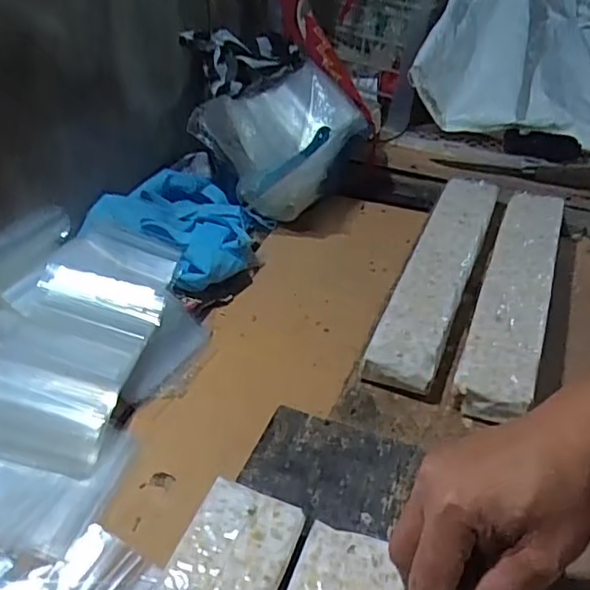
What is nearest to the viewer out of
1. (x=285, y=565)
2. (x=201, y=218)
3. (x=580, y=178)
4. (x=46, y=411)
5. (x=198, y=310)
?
(x=285, y=565)

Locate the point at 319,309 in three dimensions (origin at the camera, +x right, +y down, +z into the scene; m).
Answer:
(0.028, 0.016, 0.650)

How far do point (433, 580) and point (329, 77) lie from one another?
675 mm

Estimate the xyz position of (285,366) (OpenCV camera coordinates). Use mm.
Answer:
(-9, 73, 594)

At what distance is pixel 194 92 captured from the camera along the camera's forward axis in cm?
78.6

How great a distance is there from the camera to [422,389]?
508mm

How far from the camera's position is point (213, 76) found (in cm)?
73.6

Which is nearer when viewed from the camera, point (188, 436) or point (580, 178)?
point (188, 436)

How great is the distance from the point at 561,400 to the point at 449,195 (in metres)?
0.433

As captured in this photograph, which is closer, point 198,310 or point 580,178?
point 198,310

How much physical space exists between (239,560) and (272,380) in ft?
0.787

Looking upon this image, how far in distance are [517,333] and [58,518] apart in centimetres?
41.8

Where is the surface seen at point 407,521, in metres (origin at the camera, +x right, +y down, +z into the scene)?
(0.062, 0.124, 0.319)

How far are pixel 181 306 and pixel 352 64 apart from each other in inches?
20.23

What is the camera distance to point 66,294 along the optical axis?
1.827ft

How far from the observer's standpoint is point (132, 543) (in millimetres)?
435

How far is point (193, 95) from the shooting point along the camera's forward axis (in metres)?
0.789

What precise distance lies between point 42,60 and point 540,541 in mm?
579

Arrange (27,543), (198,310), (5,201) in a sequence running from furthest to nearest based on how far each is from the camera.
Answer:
(198,310)
(5,201)
(27,543)

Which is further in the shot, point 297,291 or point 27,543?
point 297,291

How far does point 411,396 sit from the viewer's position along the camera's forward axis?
52.0cm

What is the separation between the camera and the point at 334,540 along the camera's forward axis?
0.363 metres

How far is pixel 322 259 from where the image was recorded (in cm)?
72.2
